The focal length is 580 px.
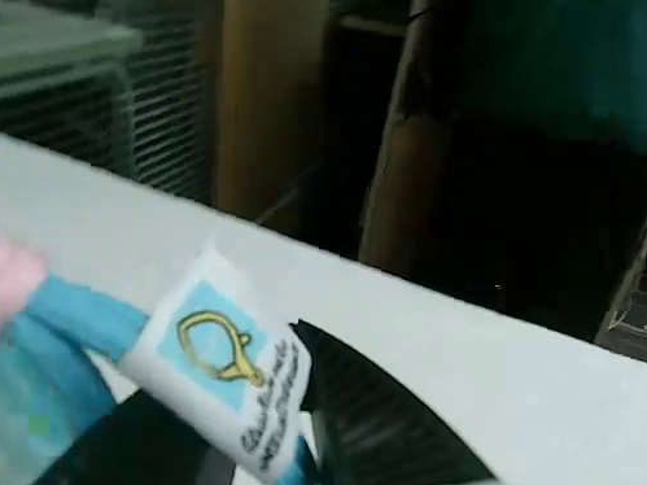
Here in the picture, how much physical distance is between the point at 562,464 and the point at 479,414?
47 mm

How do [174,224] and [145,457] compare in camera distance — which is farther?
[174,224]

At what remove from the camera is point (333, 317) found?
0.38 m

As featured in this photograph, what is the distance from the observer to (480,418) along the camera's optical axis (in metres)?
0.32

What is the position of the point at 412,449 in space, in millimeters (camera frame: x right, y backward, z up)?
(14, -92, -32)

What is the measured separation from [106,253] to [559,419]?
0.988ft

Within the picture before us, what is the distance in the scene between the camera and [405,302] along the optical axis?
1.322 ft

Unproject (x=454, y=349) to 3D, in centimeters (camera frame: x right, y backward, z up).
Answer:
(8.2, -37.0, -6.7)

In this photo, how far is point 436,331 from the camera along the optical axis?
15.04 inches

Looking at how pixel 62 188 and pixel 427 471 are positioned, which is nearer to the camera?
pixel 427 471

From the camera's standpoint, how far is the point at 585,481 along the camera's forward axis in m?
0.30

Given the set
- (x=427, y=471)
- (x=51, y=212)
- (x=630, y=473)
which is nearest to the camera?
(x=427, y=471)

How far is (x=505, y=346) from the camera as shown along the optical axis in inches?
14.96

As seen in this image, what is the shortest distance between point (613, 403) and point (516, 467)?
91mm

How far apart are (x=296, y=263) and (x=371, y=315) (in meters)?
0.07

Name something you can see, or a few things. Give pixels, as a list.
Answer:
- pale slatted grille (129, 118)

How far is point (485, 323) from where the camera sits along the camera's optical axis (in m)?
0.40

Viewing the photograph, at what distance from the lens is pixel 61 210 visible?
427 millimetres
